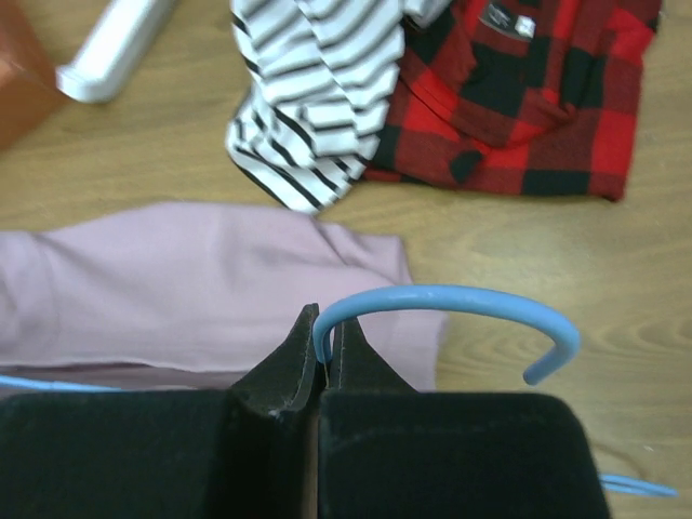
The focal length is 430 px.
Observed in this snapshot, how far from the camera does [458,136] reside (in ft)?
0.905

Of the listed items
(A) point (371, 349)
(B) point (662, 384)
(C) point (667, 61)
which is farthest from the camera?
(C) point (667, 61)

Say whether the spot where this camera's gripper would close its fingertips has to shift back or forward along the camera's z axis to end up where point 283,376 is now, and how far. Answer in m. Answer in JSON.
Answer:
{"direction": "back", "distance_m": 0.063}

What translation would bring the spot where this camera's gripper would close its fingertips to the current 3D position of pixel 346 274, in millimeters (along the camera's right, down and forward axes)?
(5, -12, 110)

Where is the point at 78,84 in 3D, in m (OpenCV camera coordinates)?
(-0.215, -0.140, 0.333)

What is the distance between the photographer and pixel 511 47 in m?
0.283

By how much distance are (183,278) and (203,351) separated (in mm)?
51

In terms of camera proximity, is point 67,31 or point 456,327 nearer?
point 456,327

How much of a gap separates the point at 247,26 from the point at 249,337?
207 mm

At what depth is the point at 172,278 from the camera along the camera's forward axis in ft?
0.914

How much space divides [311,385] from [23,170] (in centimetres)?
40.5

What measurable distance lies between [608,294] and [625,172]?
0.256ft

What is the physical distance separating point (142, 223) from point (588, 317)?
0.305 m

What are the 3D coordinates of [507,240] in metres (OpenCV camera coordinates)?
(0.107, -0.014, 0.284)

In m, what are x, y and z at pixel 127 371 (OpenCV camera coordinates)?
(-0.138, 0.068, 0.263)

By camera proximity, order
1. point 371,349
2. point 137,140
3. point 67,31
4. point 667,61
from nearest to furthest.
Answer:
point 371,349, point 667,61, point 137,140, point 67,31

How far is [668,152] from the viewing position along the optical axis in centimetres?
27.4

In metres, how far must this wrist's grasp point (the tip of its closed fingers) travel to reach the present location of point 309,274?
0.117

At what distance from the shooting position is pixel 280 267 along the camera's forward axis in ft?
0.882

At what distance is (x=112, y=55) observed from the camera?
0.338 m

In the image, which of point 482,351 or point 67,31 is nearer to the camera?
point 482,351

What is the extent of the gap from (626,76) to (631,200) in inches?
3.13

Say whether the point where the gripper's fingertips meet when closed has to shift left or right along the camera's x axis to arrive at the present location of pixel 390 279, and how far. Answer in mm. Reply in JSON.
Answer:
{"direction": "right", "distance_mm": 32}

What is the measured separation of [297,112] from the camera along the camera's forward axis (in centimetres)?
26.4

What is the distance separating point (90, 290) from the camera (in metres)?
0.281

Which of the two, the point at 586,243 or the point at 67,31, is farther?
the point at 67,31

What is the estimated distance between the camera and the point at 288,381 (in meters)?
0.084
